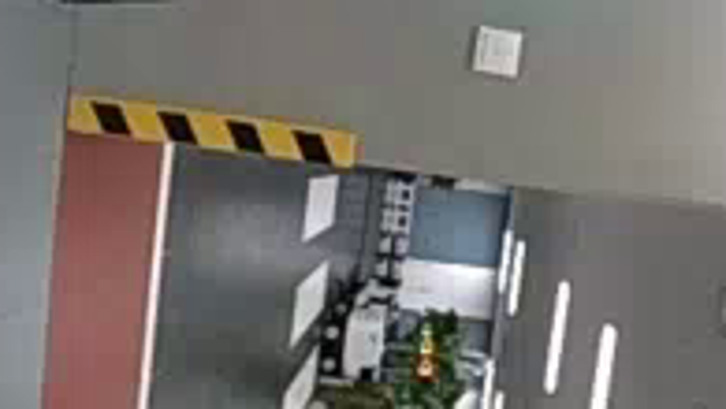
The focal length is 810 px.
Not the pixel distance, the real one: how far is pixel x=452, y=16 from pixel x=258, y=42? (in m)
0.54 m
Pixel x=444, y=120 is how far from the camera? (in m)
2.26 m
What depth does the camera see pixel x=318, y=24 at? (in m)
2.28 m
hey which is further back, pixel x=474, y=269 or pixel x=374, y=42
pixel x=474, y=269
Between pixel x=374, y=42 and pixel x=318, y=24, how far is it? (in m)
0.16 m
What distance separates pixel x=16, y=314 from the camera? (in m)
2.23 m
Compute the depth of pixel x=452, y=16 in camera coordinates. (in m)
2.25 m
